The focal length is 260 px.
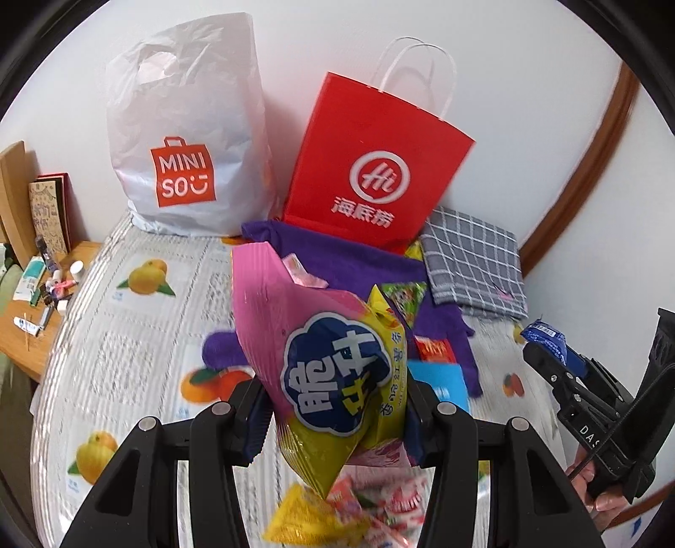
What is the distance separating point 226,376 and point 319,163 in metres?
0.287

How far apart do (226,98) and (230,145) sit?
2.39 inches

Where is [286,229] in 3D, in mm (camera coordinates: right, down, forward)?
(-71, -97, 385)

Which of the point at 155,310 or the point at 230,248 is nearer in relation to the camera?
the point at 155,310

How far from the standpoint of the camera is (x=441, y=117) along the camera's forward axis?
37.2 cm

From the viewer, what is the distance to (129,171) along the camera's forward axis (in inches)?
9.81

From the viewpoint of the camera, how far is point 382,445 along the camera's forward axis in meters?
0.080

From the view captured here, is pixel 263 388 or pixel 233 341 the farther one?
pixel 233 341

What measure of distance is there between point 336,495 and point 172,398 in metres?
0.189

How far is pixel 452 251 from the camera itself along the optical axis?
0.472m

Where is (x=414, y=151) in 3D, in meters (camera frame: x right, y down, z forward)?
(0.111, -0.193, 0.304)

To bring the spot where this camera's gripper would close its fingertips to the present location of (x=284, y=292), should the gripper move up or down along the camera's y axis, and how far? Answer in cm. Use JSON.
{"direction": "up", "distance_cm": 3.5}

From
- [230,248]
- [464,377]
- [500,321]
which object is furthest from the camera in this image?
[500,321]

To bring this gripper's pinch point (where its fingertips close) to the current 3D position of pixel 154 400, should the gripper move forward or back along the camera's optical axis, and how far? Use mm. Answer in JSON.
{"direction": "forward", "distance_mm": 72}

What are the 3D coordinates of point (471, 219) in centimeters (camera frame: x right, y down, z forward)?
(31.9, -16.9, 52.1)

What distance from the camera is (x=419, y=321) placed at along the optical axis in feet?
1.314

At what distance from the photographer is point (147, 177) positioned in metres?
0.260

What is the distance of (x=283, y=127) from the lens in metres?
0.378

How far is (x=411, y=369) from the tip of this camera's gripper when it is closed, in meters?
0.169

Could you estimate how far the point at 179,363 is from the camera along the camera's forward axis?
238mm

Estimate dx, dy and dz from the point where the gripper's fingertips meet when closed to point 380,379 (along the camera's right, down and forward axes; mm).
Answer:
(15, -9, -56)

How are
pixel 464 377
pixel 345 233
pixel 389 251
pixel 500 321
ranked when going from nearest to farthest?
1. pixel 464 377
2. pixel 345 233
3. pixel 389 251
4. pixel 500 321

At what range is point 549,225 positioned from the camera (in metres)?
0.531

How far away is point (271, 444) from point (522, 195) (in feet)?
2.409

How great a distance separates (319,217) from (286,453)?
0.355 m

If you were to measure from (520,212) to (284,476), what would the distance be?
0.762 m

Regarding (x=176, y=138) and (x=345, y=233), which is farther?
(x=345, y=233)
